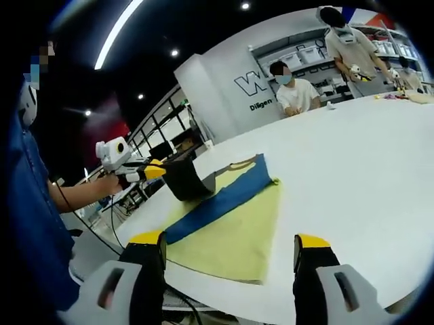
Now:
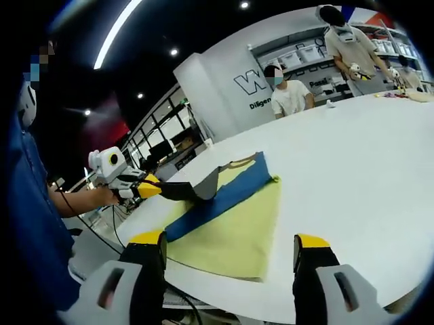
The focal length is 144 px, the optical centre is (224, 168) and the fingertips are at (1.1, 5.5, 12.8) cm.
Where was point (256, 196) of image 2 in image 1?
[256, 198]
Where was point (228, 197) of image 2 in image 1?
[228, 199]
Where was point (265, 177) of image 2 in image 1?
[265, 179]
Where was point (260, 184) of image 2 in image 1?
[260, 187]
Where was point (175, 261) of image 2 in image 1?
[175, 262]
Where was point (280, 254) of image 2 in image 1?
[280, 255]
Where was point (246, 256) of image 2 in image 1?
[246, 259]
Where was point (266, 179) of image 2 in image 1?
[267, 182]
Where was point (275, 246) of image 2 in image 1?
[275, 248]
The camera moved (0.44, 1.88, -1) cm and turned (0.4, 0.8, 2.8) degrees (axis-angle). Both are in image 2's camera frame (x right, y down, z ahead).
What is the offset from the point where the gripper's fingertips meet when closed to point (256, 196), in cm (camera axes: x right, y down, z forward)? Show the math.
In image 1: (256, 198)
Lens distortion: small
Corrected for the turn = (256, 198) rotated by (-0.4, -0.8, -2.8) degrees = (255, 197)
Disparity in x = 255 - 256 = -1 px, too small to triangulate
Depth ≈ 31.4 cm
Right of the camera ≈ 7.3 cm
Down from the camera ≈ 6.2 cm
From the fingertips = (right, down, depth) - fingertips = (7.3, 6.2, 31.4) - (1.1, 5.5, 12.8) = (6.2, 0.7, 18.6) cm
Between the fingers? no
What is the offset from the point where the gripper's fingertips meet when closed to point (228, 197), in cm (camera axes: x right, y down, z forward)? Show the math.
In image 1: (228, 199)
Lens distortion: small
Corrected for the turn = (228, 199) rotated by (-0.4, -0.8, -2.8) degrees = (228, 200)
Disparity in y = 200 - 197 = 3 px, too small to triangulate
Depth ≈ 36.3 cm
Right of the camera = (x - centre x) * depth / focal length = (228 - 224) * 36.3 / 144 = 1.0 cm
Down from the camera = (y - centre y) * depth / focal length = (197 - 168) * 36.3 / 144 = 7.3 cm
From the fingertips = (right, down, depth) - fingertips = (1.0, 7.3, 36.3) - (1.1, 5.5, 12.8) = (-0.1, 1.8, 23.5) cm
Between the fingers? no
